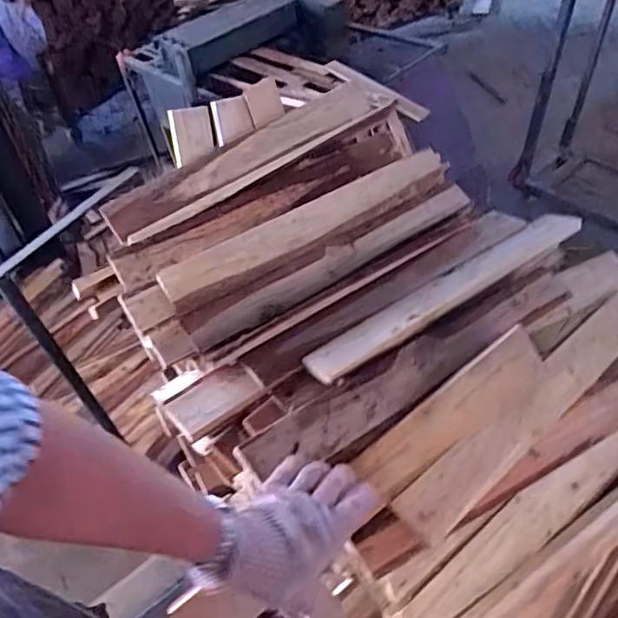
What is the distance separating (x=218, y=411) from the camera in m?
0.67

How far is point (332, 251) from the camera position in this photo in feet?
2.67

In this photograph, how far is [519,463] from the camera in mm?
662

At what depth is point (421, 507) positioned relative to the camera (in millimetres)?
603

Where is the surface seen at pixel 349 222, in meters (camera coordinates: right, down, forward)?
(0.059, -0.126, 0.829)

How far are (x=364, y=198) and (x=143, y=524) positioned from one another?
0.58 m

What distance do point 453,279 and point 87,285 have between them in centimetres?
50.5

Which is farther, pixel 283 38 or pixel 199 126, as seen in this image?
pixel 283 38

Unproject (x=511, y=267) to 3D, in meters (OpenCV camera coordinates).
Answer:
(0.281, -0.057, 0.789)

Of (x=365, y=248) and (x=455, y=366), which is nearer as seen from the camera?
(x=455, y=366)

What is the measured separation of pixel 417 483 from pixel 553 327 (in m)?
0.32

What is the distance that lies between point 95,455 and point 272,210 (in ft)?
1.78

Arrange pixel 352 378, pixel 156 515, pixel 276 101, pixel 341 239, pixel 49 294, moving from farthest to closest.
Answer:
pixel 49 294
pixel 276 101
pixel 341 239
pixel 352 378
pixel 156 515

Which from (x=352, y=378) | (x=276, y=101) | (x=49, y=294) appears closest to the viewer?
(x=352, y=378)

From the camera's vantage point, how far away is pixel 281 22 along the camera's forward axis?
250.0 centimetres

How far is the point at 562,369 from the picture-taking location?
28.87 inches

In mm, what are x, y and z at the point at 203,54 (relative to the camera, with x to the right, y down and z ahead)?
(-465, -1123, 2506)

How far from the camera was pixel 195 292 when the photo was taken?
0.73 metres

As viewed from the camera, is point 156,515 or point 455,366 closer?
point 156,515

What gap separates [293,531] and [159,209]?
0.54m

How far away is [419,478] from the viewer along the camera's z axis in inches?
24.48

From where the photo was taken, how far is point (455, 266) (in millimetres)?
800

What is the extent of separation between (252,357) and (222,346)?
0.135 ft
